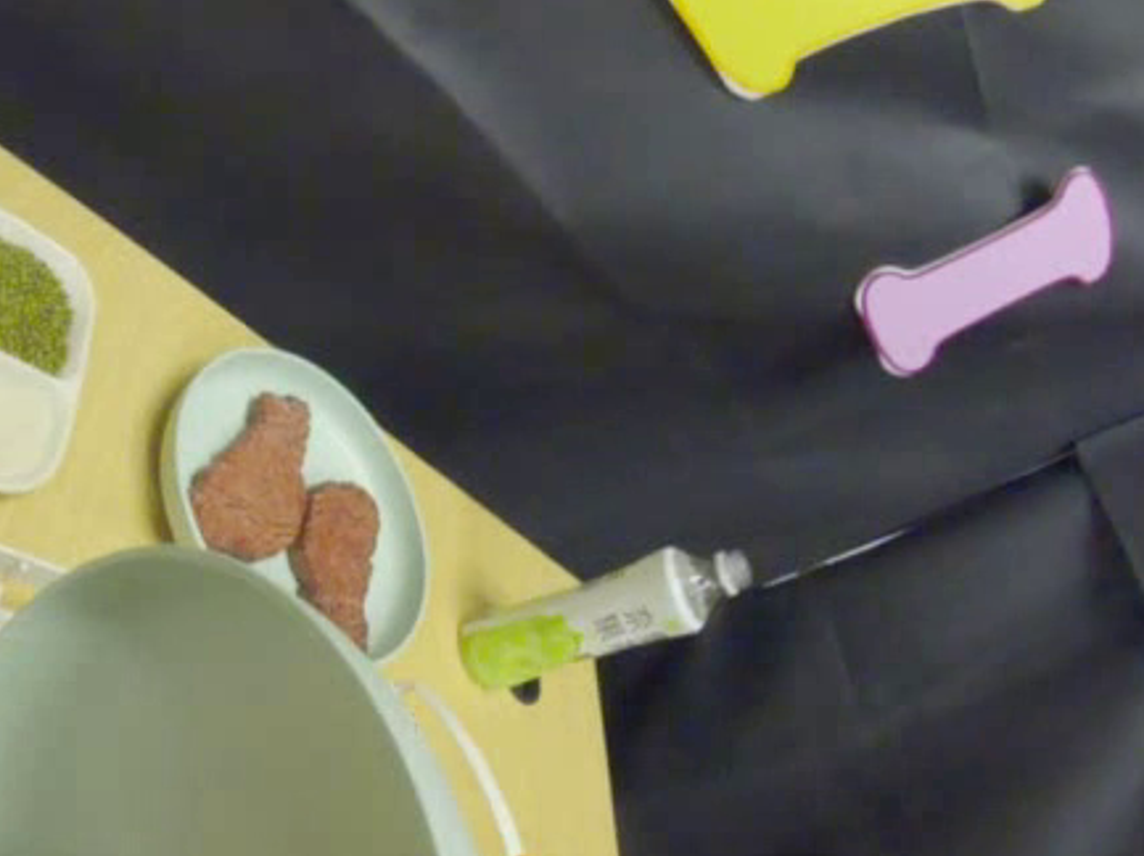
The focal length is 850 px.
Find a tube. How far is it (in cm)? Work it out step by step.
Location: (601, 614)
Opposite edges: (466, 662), (752, 567)
Apparent span = √((752 − 466)² + (662 − 567)²) = 301 px
Physical span ≈ 20.7 cm
Distance = focal length × physical span ÷ apparent span = 850 × 20.7 ÷ 301 = 58.5 cm
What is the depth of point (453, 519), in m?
0.69
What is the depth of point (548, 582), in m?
0.81
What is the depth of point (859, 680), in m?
0.95
